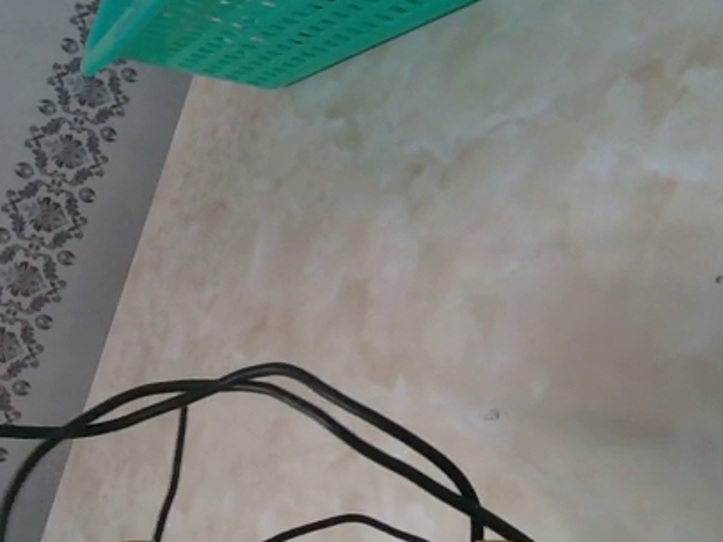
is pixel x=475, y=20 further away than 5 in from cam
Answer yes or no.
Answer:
yes
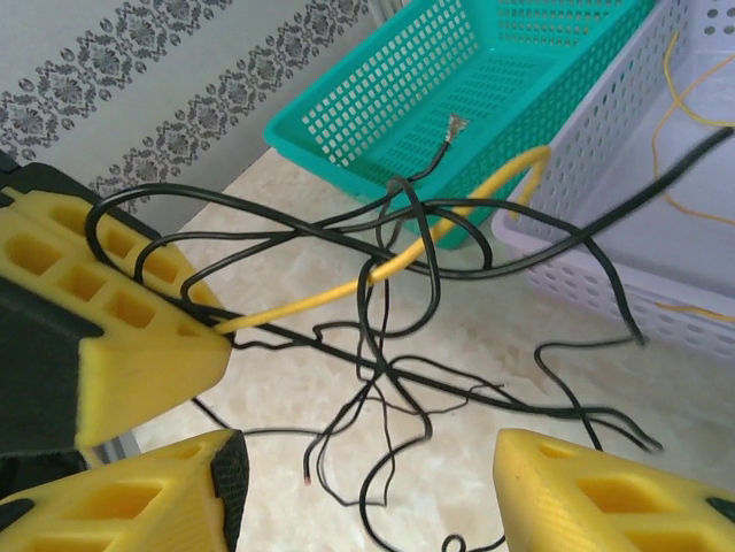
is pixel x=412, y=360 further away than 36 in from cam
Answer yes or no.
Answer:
no
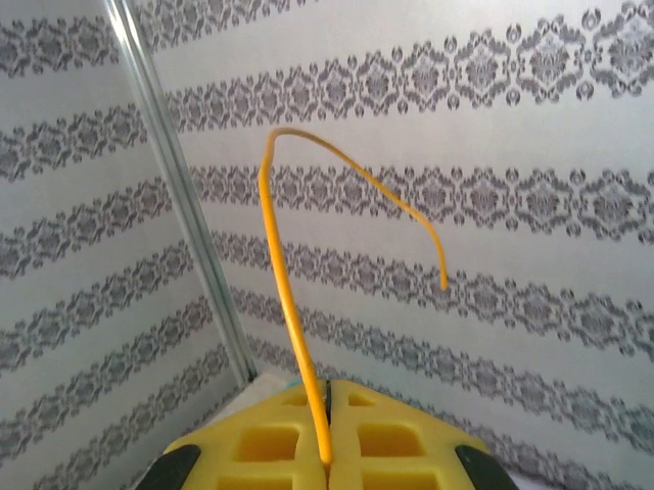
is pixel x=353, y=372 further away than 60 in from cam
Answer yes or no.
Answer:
no
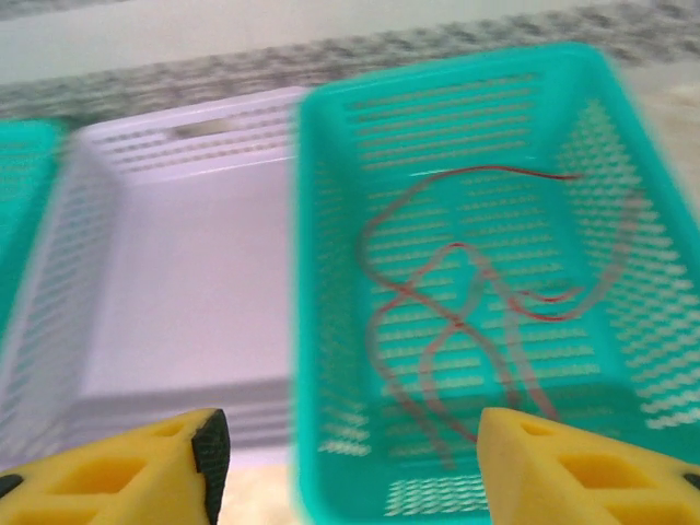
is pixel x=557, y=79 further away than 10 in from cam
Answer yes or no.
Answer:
yes
